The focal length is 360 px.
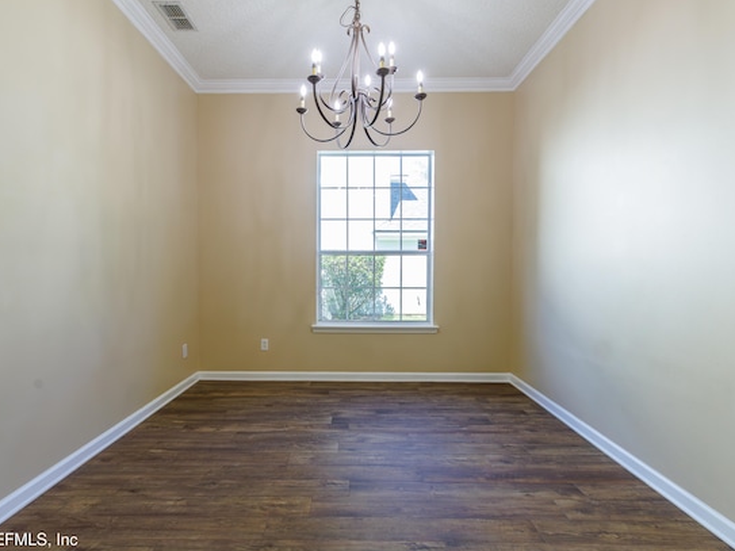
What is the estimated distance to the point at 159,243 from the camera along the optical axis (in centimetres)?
292

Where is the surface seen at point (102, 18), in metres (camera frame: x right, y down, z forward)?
(-1.68, -1.62, 2.25)

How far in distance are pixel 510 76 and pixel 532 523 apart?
142 inches

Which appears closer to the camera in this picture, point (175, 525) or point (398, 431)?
point (175, 525)

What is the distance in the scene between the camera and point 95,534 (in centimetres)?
153

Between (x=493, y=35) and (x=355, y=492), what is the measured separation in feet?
11.0

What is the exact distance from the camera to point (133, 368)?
259 centimetres

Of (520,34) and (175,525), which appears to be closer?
(175,525)

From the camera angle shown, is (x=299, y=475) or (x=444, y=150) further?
(x=444, y=150)

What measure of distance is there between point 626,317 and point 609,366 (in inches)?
13.6

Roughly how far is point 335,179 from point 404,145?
77 centimetres

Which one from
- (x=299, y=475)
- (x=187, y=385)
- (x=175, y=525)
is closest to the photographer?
(x=175, y=525)

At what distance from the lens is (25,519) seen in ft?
5.26

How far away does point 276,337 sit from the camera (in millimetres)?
3647

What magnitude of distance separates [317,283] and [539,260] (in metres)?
2.07

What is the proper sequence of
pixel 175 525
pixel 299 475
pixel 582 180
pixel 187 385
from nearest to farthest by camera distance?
1. pixel 175 525
2. pixel 299 475
3. pixel 582 180
4. pixel 187 385

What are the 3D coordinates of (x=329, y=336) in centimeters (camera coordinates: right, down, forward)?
(-39, 62, 367)

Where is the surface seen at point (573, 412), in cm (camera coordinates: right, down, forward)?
(148, 99, 263)

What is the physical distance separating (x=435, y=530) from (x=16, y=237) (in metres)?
2.34

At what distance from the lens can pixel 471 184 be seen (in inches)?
143

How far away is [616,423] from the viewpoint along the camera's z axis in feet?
7.20

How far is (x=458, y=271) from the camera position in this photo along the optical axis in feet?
12.0

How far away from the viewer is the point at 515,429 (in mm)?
2601
